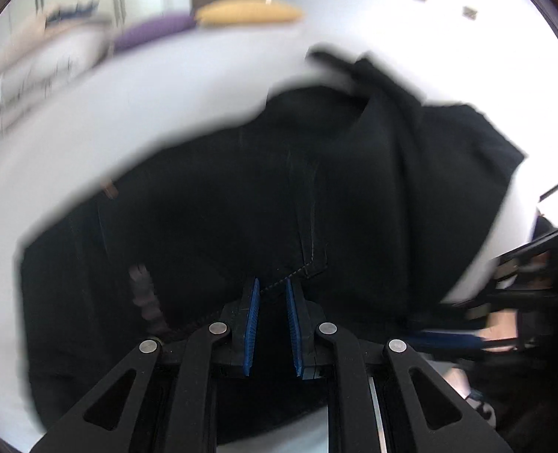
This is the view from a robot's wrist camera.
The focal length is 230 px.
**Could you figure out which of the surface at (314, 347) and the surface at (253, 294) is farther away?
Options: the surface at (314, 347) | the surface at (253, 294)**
the surface at (253, 294)

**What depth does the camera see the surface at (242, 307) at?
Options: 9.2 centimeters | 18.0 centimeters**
9.2 centimeters

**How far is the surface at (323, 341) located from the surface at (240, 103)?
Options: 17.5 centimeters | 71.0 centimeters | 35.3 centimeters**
35.3 centimeters

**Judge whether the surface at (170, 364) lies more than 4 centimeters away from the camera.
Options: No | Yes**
Yes

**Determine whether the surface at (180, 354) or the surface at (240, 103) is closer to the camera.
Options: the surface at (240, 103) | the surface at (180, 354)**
the surface at (180, 354)

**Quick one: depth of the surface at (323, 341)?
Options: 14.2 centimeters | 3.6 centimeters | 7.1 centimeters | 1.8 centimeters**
7.1 centimeters

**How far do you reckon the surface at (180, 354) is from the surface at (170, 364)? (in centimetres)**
0.6 centimeters

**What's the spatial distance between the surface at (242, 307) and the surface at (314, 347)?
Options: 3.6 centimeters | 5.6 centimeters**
3.6 centimeters

